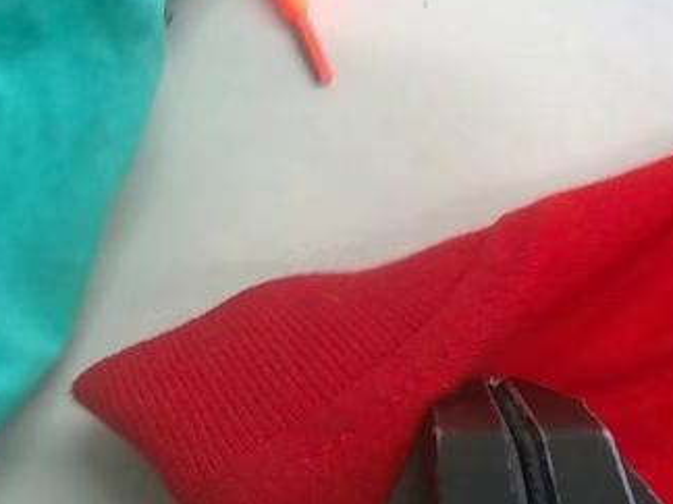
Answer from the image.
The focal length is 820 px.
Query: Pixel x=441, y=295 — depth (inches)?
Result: Roughly 3.6 in from the viewpoint.
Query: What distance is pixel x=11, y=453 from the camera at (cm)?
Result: 11.4 cm.
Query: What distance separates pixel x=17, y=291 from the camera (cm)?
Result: Somewhere near 11.2 cm.
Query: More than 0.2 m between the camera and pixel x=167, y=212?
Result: no
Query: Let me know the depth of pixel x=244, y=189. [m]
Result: It's about 0.122 m away.
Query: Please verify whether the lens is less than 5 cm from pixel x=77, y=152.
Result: no
